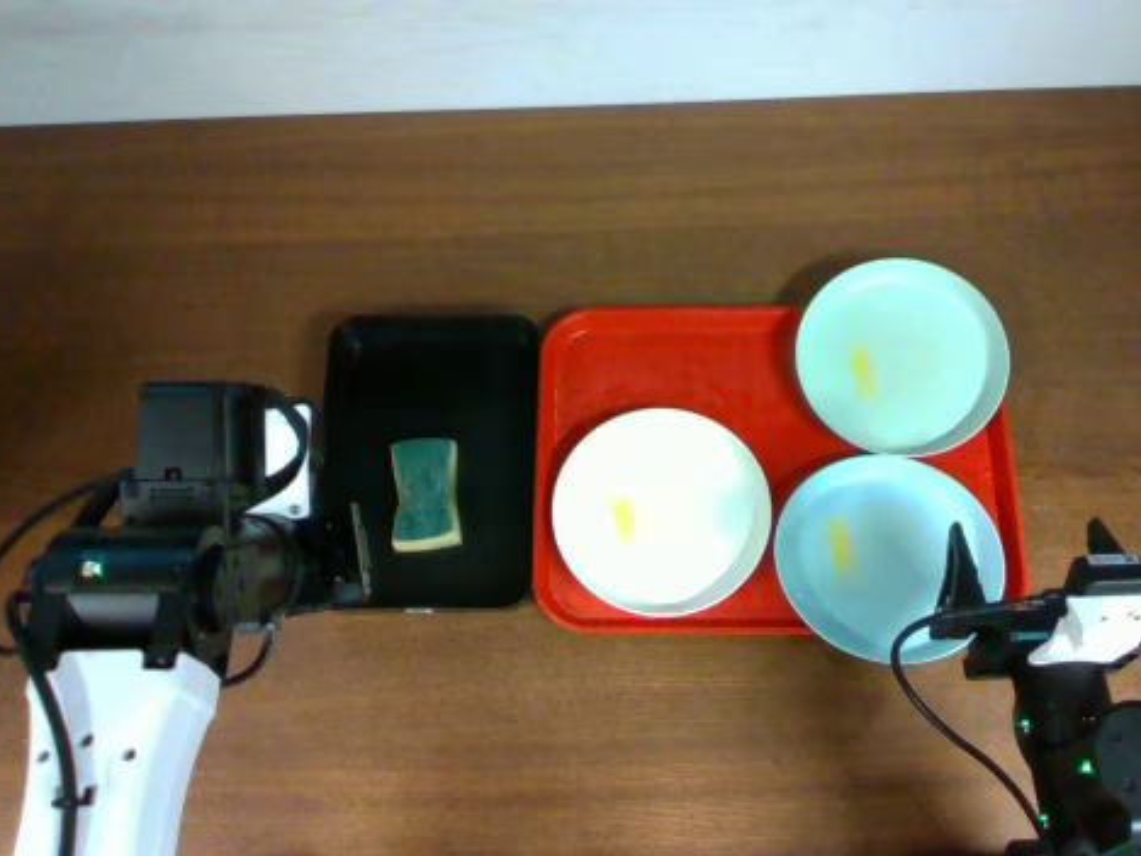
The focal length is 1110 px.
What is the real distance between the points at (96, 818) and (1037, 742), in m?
0.53
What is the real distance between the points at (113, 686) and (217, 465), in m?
0.13
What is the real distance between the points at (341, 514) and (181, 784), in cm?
20.9
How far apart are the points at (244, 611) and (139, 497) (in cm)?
8.0
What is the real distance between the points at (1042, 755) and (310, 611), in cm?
45.3
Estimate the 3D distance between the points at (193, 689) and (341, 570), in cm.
18.5
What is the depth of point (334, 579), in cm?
65.0
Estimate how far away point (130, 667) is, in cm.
45.3
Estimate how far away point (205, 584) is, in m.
0.49
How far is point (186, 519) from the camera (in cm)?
53.2
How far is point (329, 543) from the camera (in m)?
0.65
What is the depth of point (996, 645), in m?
0.70
